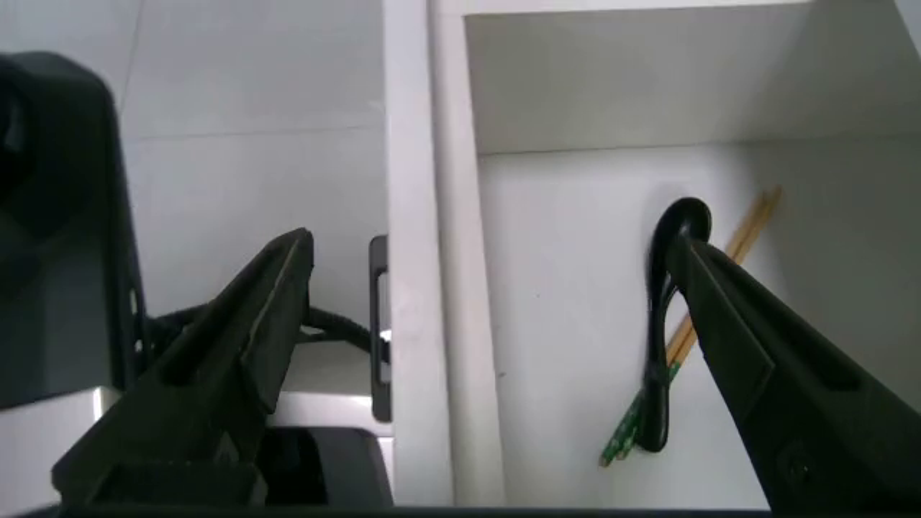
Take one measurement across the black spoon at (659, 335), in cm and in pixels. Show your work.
Real size: about 16.5 cm
Edge pixels: (637, 444), (688, 197)
Size in pixels = sqrt((688 - 637)^2 + (444 - 197)^2) = 252 px
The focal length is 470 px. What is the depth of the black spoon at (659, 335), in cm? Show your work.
Depth = focal length * real size / size in pixels = 470 * 16.5 / 252 = 30.8 cm
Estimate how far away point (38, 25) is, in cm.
88.8
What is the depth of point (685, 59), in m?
0.28
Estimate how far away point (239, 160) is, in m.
0.72
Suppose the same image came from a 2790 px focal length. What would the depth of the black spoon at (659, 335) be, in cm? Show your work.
Depth = focal length * real size / size in pixels = 2790 * 16.5 / 252 = 182.7 cm
